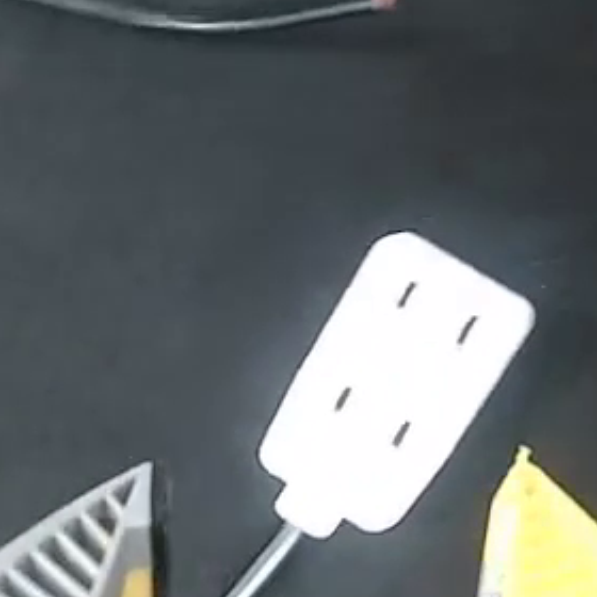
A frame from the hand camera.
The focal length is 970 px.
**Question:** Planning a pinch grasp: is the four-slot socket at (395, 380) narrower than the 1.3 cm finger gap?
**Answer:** nope

